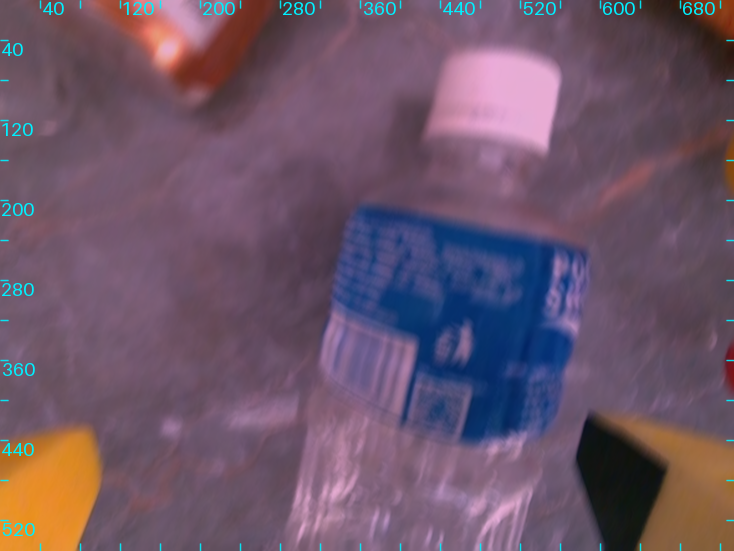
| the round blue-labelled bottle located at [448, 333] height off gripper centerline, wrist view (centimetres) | up by 1.2 |
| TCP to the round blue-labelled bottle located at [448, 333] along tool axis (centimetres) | 1.8 |
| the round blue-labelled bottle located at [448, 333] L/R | right |
